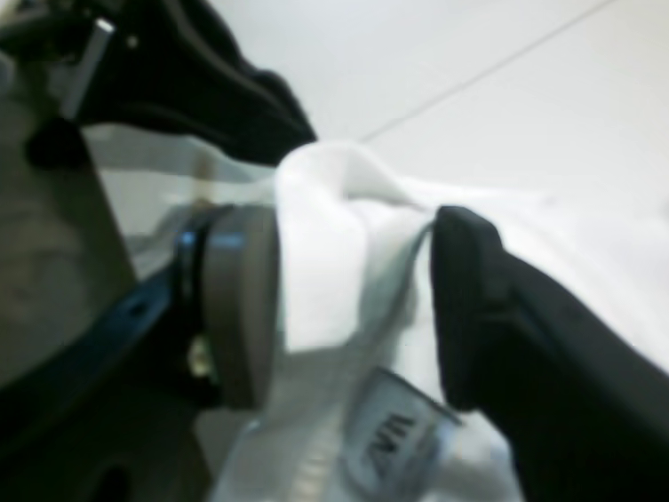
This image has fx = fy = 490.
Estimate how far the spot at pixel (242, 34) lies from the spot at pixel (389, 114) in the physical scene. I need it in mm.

98 mm

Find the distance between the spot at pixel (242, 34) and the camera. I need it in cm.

27.9 cm

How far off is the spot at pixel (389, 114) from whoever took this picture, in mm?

253 mm

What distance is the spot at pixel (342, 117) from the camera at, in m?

0.258 m

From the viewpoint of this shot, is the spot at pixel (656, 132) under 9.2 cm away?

no

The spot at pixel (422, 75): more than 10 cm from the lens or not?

yes

